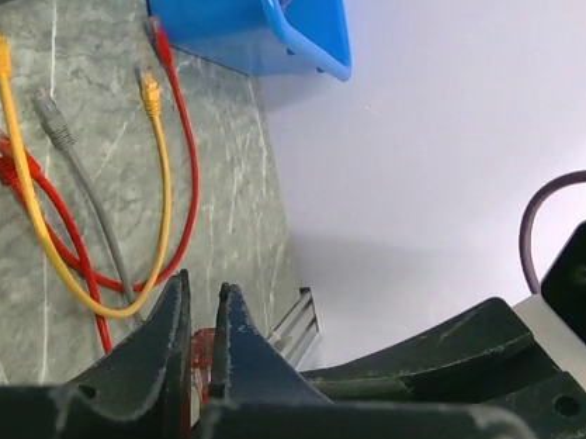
<question>Between the spot at (238, 7) and the spot at (242, 155), which is nearer the lens?
a. the spot at (238, 7) b. the spot at (242, 155)</question>
<answer>a.</answer>
<question>How far is the spot at (572, 252) from where the picture was taken?
a. 13.8 cm b. 22.2 cm</question>
<answer>b.</answer>
<question>How do the spot at (238, 10) and the spot at (512, 315) compare, which is closer to the camera?
a. the spot at (512, 315) b. the spot at (238, 10)</question>
<answer>a.</answer>
<question>Depth check: which is nearer the camera, the spot at (117, 170) or the spot at (201, 170)?
a. the spot at (117, 170) b. the spot at (201, 170)</question>
<answer>a.</answer>
<question>how far between the spot at (512, 315) and the spot at (201, 170)
a. 74.0 cm b. 141.3 cm c. 38.7 cm</question>
<answer>c.</answer>
<question>Distance of the spot at (117, 170) relative to the spot at (572, 252)?
a. 52.2 cm b. 31.3 cm</question>
<answer>b.</answer>
<question>What's the 3D distance the spot at (238, 7) to the spot at (238, 10)?</question>
<answer>0.2 cm</answer>
